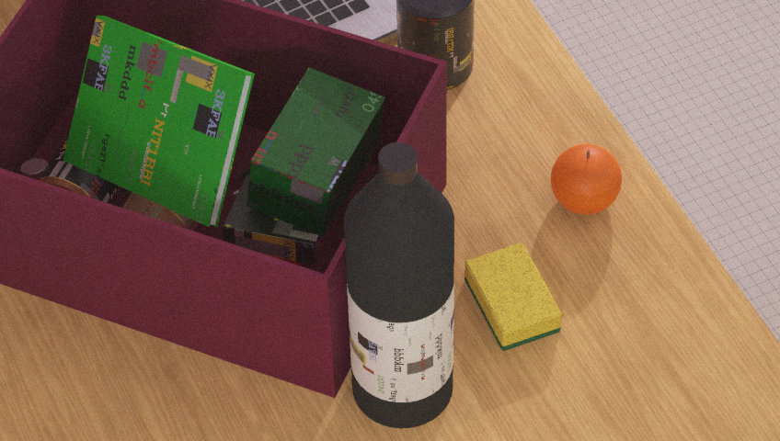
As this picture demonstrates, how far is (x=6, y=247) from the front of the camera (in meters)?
2.01

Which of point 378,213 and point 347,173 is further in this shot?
point 347,173

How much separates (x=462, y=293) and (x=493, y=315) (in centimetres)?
5.8

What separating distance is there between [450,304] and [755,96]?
4.035ft

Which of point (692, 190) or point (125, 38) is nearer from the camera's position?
point (125, 38)

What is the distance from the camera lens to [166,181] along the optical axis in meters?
1.97

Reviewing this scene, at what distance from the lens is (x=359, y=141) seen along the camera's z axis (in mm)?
1969

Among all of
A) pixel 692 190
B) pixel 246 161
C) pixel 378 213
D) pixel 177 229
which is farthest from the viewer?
pixel 692 190

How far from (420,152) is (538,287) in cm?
15.9

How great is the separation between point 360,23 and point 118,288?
41.6 cm

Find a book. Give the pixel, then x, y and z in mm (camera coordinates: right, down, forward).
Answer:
(158, 119), at (-201, -87, 1973)

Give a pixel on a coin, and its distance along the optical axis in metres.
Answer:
(33, 166), 2.075 metres

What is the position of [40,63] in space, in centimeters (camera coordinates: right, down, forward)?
(-32.4, -14.5, 210.6)

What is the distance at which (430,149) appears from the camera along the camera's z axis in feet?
6.67

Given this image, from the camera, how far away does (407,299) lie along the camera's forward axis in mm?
1812

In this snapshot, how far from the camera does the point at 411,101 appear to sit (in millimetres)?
2046

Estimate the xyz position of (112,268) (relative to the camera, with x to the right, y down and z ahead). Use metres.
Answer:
(-0.240, 0.042, 1.965)

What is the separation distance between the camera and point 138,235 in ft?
6.26

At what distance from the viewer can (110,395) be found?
198.4cm
